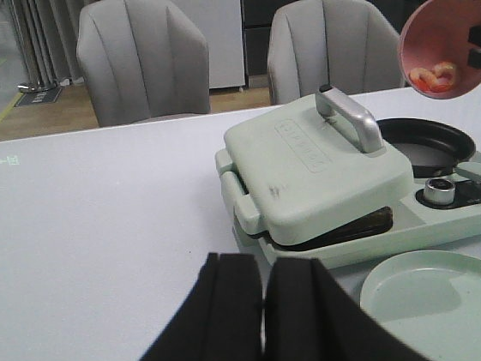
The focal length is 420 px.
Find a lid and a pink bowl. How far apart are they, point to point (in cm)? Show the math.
Lid: pixel (314, 171), depth ≈ 46.0 cm
Pink bowl: pixel (435, 32), depth ≈ 52.5 cm
Gap in the image plane ≈ 23.6 cm
Depth gap = 52.5 − 46.0 = 6.5 cm
Total distance = √(gap in the image plane² + depth gap²) = √(23.6² + 6.5²) = 24.5 cm
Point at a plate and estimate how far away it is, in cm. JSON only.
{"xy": [462, 310], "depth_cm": 42.6}
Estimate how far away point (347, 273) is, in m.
0.482
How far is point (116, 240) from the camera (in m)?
0.556
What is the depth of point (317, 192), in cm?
43.2
